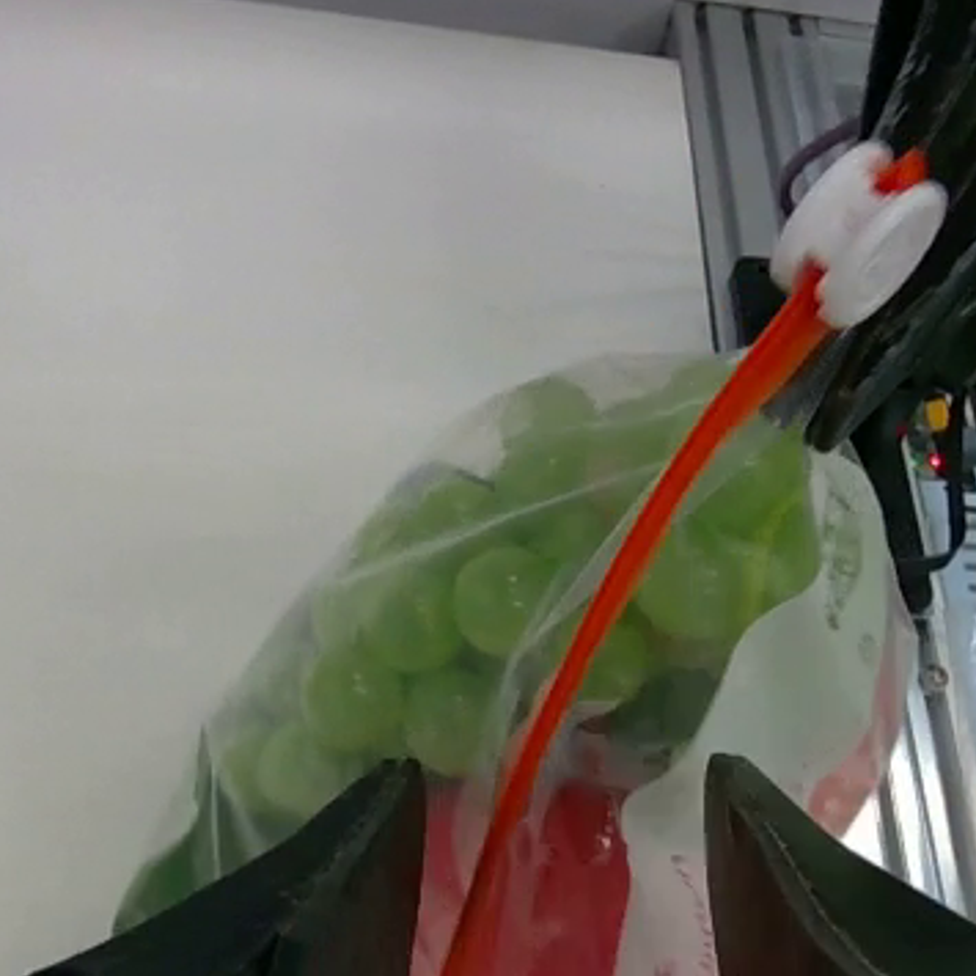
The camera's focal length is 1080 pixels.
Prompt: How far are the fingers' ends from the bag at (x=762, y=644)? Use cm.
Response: 3.4

